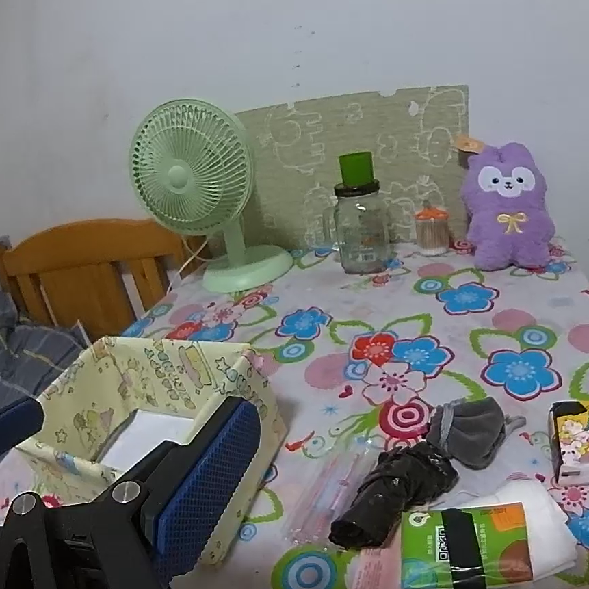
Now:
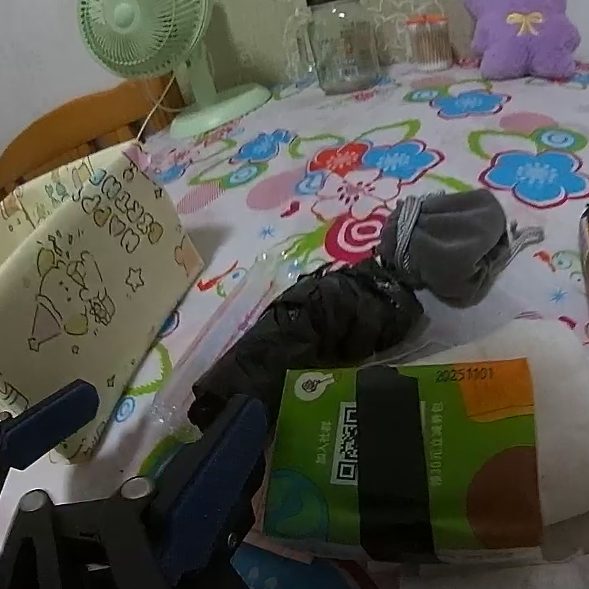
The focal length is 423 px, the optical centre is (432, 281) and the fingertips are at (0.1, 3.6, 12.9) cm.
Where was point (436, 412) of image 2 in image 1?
[481, 528]
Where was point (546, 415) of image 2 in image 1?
[532, 527]
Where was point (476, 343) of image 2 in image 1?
[493, 494]
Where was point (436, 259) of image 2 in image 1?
[465, 446]
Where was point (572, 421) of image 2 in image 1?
[543, 530]
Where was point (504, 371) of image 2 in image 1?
[511, 508]
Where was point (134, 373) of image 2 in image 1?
[250, 507]
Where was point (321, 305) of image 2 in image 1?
[408, 477]
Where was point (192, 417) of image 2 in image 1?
[335, 539]
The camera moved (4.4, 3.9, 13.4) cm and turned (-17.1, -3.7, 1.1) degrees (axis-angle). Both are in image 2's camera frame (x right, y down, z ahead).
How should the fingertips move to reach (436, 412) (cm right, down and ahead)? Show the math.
Match in image 1: (481, 528)
Lens distortion: too large to triangulate
Depth by eye ≈ 10.5 cm
Right of the camera = (x - centre x) * depth / focal length = (436 - 432) * 10.5 / 423 = 0.1 cm
Down from the camera = (y - centre y) * depth / focal length = (412 - 281) * 10.5 / 423 = 3.3 cm
From the fingertips = (right, down, depth) - fingertips = (0.1, 3.3, 10.5) - (0.1, 3.6, 12.9) = (0.0, -0.3, -2.4) cm
Is that point where the fingertips would close? yes
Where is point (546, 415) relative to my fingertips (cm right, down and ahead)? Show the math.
Match in image 1: (532, 527)
Lens distortion: too large to triangulate
Depth by eye ≈ 12.1 cm
Right of the camera ≈ 3.5 cm
Down from the camera ≈ 4.1 cm
From the fingertips = (right, down, depth) - fingertips = (3.5, 4.1, 12.1) - (0.1, 3.6, 12.9) = (3.4, 0.5, -0.8) cm
Is that point where the fingertips would close? maybe
